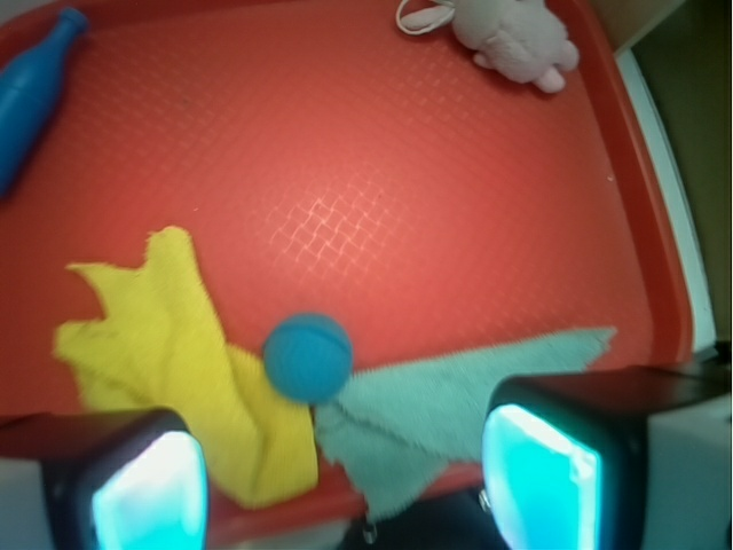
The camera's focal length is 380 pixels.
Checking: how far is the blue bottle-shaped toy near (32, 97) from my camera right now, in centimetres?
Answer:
17.2 centimetres
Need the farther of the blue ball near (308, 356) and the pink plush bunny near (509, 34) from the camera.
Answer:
the pink plush bunny
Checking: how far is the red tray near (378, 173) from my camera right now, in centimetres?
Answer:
21.5 centimetres
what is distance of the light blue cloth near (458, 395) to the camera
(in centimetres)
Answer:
19.6 centimetres
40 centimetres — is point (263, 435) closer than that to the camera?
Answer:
yep
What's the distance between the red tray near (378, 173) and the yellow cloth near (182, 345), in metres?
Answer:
0.138 metres
